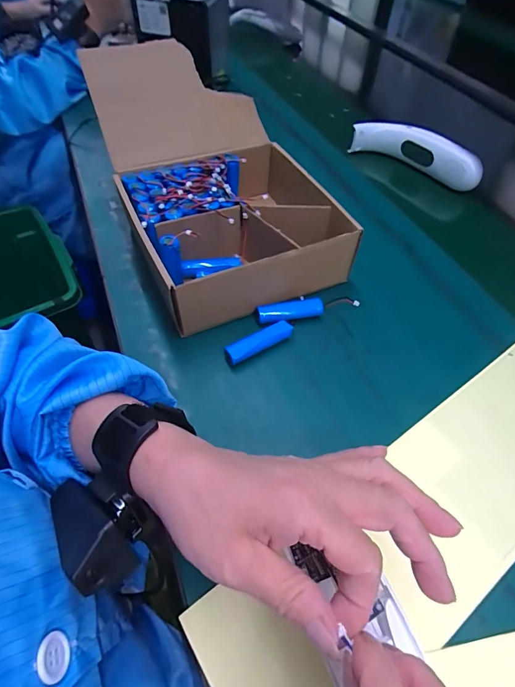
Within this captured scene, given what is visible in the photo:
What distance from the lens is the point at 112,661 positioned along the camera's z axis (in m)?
0.23

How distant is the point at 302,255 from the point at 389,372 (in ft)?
0.45

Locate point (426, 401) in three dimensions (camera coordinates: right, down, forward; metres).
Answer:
(0.152, 0.052, 0.341)

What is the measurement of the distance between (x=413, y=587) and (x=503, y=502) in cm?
10.3

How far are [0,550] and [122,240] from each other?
0.35 metres

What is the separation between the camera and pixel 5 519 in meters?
0.19

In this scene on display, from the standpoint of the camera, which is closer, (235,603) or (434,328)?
(235,603)

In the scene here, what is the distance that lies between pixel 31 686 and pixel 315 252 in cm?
34.7

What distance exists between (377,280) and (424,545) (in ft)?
1.05

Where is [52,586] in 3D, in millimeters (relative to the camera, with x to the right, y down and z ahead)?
(-104, 123, 192)

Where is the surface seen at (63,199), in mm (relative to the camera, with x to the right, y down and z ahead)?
(-467, -348, 912)

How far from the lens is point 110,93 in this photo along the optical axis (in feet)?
1.43

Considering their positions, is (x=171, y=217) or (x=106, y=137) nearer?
(x=171, y=217)

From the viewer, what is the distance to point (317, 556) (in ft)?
0.74

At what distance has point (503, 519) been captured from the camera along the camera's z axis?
0.28 metres

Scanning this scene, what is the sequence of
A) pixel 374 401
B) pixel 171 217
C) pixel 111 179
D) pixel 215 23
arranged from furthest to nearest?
pixel 215 23 → pixel 111 179 → pixel 171 217 → pixel 374 401

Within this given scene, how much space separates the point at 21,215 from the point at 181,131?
47.1 cm

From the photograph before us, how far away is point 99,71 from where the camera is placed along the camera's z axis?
42.1 centimetres

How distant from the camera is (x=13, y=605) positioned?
0.17 meters

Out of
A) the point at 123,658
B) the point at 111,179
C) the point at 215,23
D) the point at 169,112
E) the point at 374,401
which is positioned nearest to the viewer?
the point at 123,658

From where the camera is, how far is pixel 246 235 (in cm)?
42.0

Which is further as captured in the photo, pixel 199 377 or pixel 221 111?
pixel 221 111

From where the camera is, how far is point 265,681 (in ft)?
0.75
